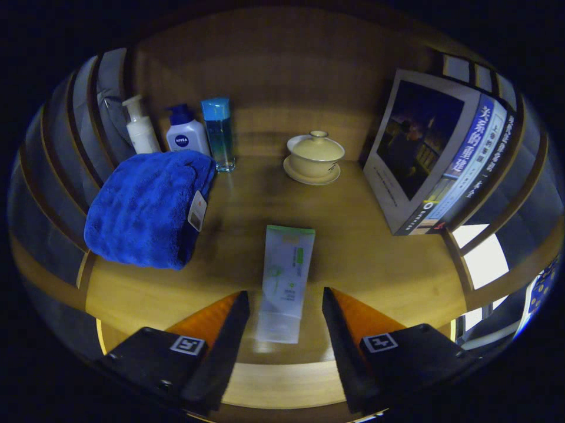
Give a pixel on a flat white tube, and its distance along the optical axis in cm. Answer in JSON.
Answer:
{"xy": [285, 281], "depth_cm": 21.5}

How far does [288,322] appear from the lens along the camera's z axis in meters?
0.179

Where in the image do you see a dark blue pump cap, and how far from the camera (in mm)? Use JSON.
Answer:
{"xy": [180, 115], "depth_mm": 248}

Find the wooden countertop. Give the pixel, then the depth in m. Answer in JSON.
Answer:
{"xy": [376, 270], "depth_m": 0.223}

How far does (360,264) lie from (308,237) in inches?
3.24

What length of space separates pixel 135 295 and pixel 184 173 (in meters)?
0.209

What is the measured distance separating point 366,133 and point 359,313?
367 mm

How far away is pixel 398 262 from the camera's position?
0.750 feet

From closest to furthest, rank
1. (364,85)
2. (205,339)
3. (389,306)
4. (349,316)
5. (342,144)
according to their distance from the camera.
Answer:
(205,339)
(349,316)
(389,306)
(364,85)
(342,144)

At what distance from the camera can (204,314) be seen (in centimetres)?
10.4

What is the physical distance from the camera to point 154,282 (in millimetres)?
199

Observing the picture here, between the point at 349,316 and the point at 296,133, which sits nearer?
the point at 349,316

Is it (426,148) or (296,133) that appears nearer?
(426,148)

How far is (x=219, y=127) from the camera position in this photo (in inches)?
10.53

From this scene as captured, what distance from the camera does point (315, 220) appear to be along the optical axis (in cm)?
27.8

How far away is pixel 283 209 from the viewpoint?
0.953 ft

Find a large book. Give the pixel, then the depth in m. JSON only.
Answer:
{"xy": [422, 150], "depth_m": 0.185}

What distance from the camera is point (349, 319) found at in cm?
9.3

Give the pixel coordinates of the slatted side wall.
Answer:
[528, 175]

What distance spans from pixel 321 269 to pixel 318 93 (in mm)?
323

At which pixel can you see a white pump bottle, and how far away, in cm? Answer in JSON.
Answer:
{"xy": [140, 127], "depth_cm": 24.4}

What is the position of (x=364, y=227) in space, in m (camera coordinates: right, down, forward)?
(0.123, 0.026, 0.272)

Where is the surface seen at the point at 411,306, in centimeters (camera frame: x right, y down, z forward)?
(17.1, 14.3, 18.2)
